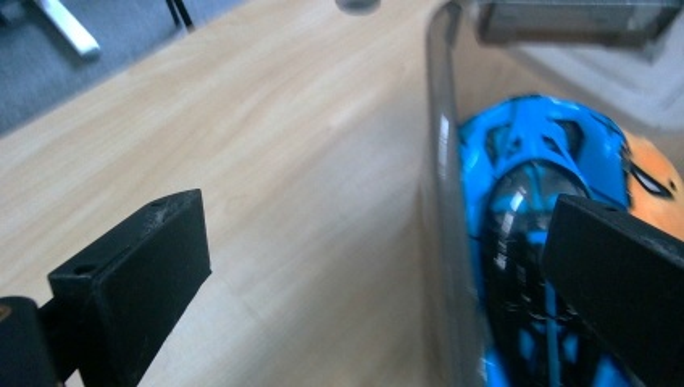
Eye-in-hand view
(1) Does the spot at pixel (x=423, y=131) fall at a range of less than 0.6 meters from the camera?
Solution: Yes.
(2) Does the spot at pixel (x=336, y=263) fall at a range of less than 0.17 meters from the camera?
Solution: No.
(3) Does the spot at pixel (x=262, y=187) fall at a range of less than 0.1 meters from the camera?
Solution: No.
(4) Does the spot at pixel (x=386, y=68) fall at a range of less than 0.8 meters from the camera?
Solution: Yes.
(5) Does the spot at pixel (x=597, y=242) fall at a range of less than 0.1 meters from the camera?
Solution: Yes.
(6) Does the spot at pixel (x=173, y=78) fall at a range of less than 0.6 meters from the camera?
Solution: Yes.
